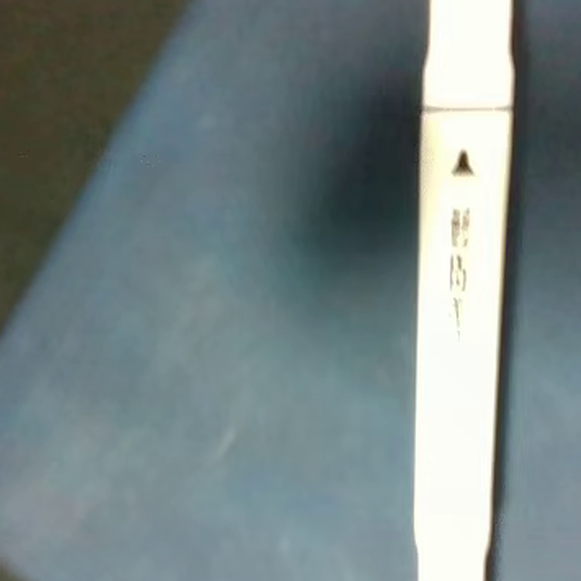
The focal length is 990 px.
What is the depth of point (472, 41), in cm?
16.5
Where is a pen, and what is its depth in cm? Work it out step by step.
Pixel: (462, 367)
Edges: (416, 329), (501, 333)
Apparent size = sqrt((501 - 416)^2 + (333 - 329)^2) = 85 px
Actual size ≈ 1.5 cm
Depth = focal length * actual size / apparent size = 990 * 1.5 / 85 = 17.5 cm
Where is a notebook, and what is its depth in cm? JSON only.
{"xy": [193, 416], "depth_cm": 20.5}
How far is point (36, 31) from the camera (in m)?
0.199
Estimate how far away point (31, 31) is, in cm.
19.9
